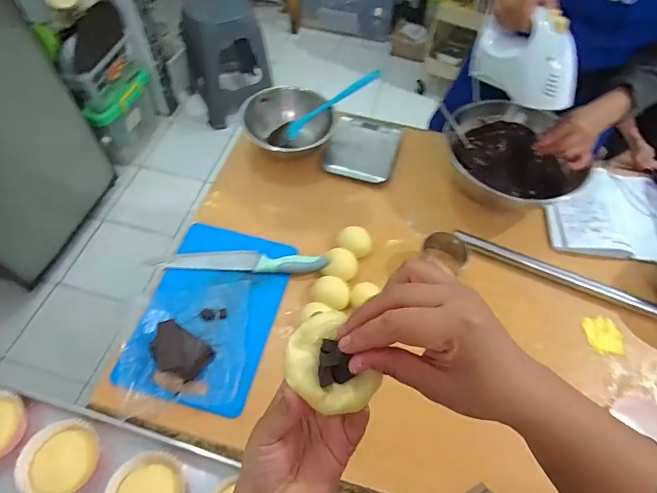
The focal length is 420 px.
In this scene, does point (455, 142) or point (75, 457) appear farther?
point (455, 142)

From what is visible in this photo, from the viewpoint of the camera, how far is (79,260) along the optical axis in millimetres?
1557

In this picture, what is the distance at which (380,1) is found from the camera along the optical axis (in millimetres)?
2292

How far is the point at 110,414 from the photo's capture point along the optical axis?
0.569m

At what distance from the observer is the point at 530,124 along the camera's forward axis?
0.814 metres

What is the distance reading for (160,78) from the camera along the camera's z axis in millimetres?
1872

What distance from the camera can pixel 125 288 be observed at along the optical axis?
1.643 metres

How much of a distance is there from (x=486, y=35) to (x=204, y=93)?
1.507m

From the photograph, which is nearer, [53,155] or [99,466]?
[99,466]

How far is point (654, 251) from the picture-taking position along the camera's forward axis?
0.786 meters

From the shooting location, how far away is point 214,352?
0.624 meters

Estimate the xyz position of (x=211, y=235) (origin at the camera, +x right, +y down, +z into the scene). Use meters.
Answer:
(-0.206, -0.020, 0.739)

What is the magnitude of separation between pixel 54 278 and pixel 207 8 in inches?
48.87

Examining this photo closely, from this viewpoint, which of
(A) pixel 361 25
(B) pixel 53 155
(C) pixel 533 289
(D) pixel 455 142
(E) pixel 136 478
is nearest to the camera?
(E) pixel 136 478

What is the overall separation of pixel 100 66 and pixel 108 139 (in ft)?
0.884

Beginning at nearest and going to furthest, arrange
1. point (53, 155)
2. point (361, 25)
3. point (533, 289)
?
1. point (533, 289)
2. point (53, 155)
3. point (361, 25)

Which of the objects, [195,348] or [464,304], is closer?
[464,304]

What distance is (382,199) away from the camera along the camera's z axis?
2.711 feet

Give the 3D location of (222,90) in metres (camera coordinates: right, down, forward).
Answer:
(-0.475, -0.699, 1.881)

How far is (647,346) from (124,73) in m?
1.868

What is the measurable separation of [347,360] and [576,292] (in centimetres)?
58.9

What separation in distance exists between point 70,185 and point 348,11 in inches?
68.83

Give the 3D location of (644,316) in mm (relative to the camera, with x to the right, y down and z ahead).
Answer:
(518, 115, 688)
